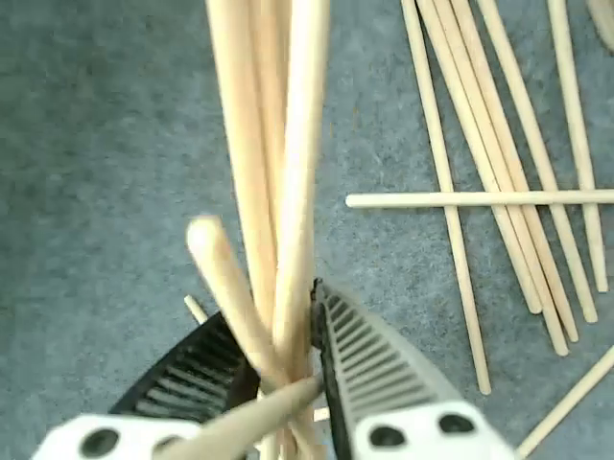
I'm wondering how far the surface at (x=385, y=334) is from the surface at (x=110, y=295). (Unit: centimeters) Answer in JSON.
Answer: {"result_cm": 18.4}
From the camera's viewpoint, is the surface at (x=385, y=334) closer in than the surface at (x=110, y=295)? Answer in JSON.
Answer: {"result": true}
Give me the depth of the surface at (x=519, y=310). (Unit: centimeters) Answer in JSON.
Answer: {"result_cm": 21.1}
